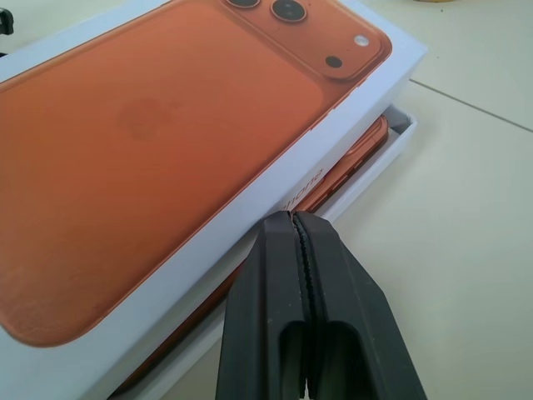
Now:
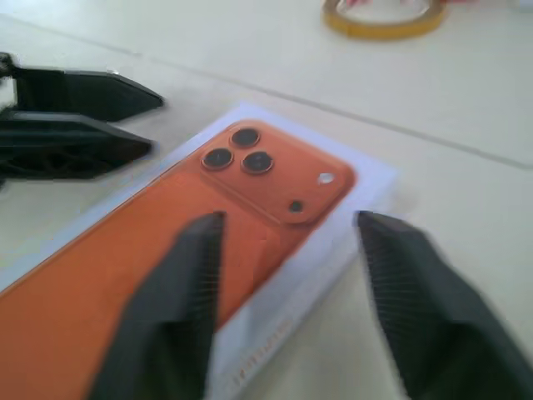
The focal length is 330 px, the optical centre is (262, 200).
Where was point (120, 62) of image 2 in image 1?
out of view
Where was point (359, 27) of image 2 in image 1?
out of view
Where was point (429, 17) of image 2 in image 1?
out of view
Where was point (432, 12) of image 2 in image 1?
out of view
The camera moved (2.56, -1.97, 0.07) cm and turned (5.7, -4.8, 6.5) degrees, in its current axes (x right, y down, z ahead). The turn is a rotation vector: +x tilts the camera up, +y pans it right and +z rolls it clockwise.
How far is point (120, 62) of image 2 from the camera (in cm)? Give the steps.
Match in image 1: out of view, so can't triangulate
Estimated depth ~ 31.8 cm
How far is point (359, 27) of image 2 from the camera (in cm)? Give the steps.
Match in image 1: out of view, so can't triangulate
Estimated depth ~ 29.2 cm
